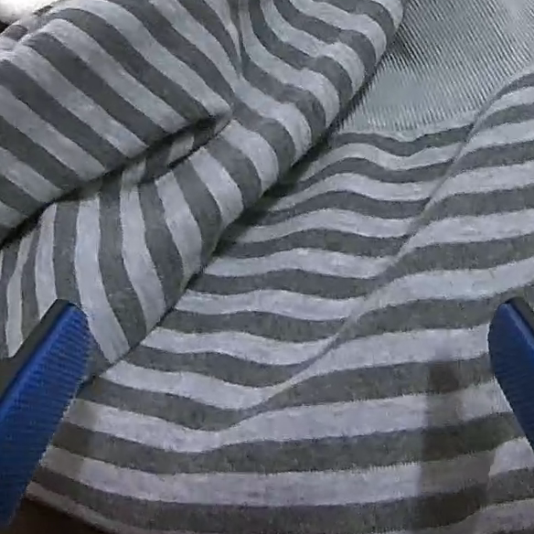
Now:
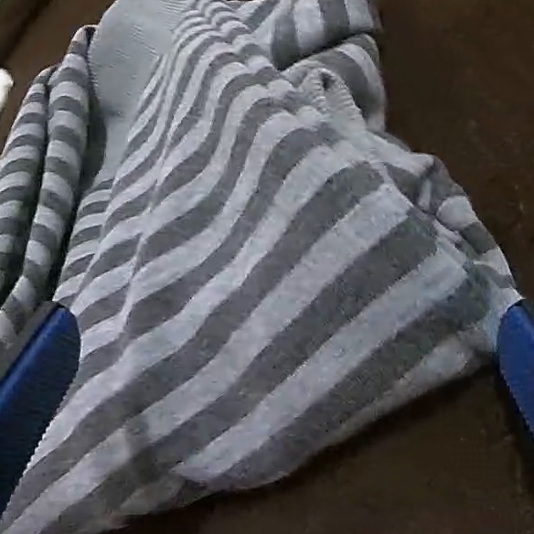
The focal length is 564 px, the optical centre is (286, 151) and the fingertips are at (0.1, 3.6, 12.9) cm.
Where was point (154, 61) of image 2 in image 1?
[497, 47]
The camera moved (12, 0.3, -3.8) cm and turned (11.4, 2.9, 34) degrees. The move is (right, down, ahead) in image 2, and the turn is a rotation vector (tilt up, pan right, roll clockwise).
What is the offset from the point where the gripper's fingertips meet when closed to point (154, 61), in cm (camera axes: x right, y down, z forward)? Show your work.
Match in image 1: (497, 47)
Lens distortion: significant, but it mostly cancels in the depth
Without the rotation = (497, 47) rotated by (-11.4, -2.9, -34) degrees = (402, 68)
Disparity in x = 402 − 154 = 248 px
Pixels from centre = 402 − 286 = 116 px
Depth = (focal length × move right − pixels from centre × move ahead) ÷ disparity = (564 × 12 − 116 × (-3.8)) ÷ 248 = (6768 − (-440.8)) ÷ 248 = 7208.8 ÷ 248 = 29.1 cm
Right of the camera ≈ -7.0 cm
Down from the camera ≈ -4.8 cm
Offset = (right, down, depth) − fingertips = (-7.0, -4.8, 29.1) − (0.1, 3.6, 12.9) = (-7.1, -8.4, 16.2) cm
Between the fingers? no
